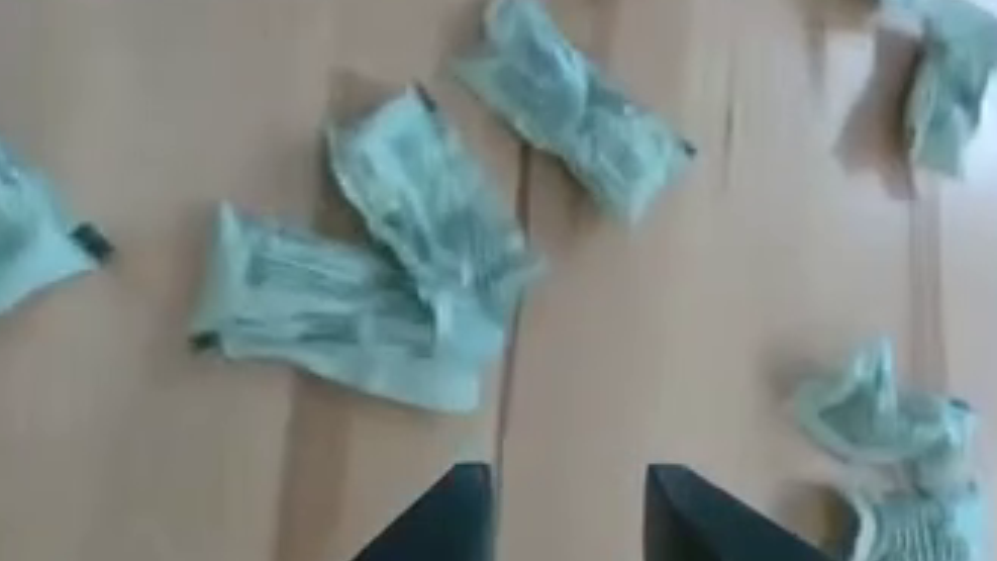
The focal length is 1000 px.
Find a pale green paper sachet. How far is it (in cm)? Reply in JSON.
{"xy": [525, 71], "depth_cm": 21.0}
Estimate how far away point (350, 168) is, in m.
0.190
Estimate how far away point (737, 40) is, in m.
0.247
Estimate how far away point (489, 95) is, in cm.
21.0
